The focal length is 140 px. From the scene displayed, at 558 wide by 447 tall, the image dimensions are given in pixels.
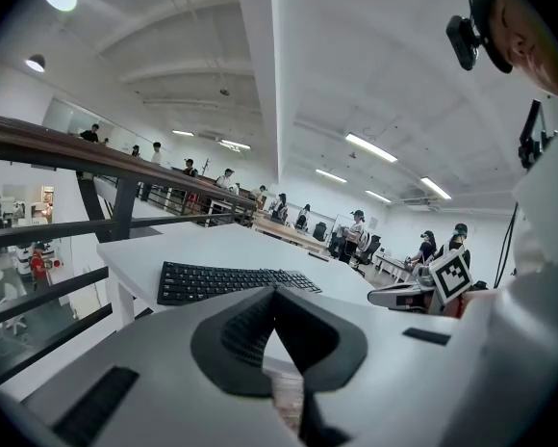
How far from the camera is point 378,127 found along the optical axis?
8.438ft

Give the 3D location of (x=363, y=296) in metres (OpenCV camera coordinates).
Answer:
(0.345, 0.297, 0.519)

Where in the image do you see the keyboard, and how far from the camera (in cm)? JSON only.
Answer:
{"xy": [225, 281], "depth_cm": 29.0}

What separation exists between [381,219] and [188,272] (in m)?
7.681

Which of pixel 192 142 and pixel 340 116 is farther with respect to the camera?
pixel 192 142

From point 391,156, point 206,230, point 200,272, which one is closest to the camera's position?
point 200,272

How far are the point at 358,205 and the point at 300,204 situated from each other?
2.589m

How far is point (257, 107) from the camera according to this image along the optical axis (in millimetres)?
3080

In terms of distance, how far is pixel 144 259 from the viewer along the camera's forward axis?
0.867 feet

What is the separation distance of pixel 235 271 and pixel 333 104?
356.2 centimetres

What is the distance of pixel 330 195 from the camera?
5.867m

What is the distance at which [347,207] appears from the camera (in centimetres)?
591.7

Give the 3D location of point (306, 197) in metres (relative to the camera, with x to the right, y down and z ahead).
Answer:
(1.123, -1.042, 5.864)

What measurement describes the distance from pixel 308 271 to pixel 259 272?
0.311m

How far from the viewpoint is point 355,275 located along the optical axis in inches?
31.47

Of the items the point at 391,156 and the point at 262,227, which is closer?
the point at 262,227

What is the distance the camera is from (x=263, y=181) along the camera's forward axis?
5710mm

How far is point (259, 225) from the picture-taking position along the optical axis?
1.769 m
